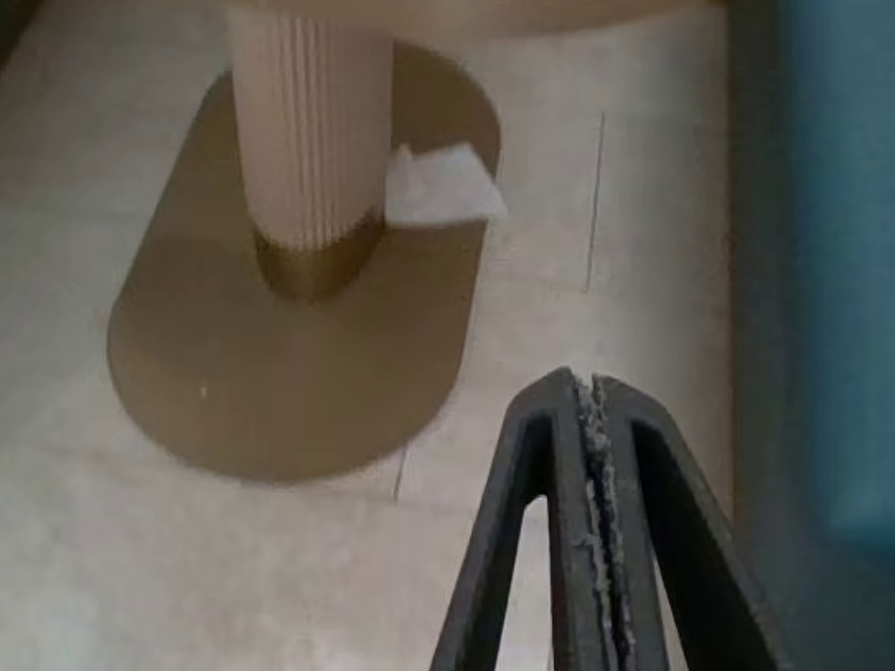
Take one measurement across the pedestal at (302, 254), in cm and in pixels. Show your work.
True size ≈ 40.7 cm
Edges: (162, 197), (467, 322)
Size in the image = √((467 − 162)² + (322 − 197)²) = 330 px
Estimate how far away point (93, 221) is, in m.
1.248
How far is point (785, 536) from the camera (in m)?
0.719
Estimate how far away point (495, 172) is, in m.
1.352
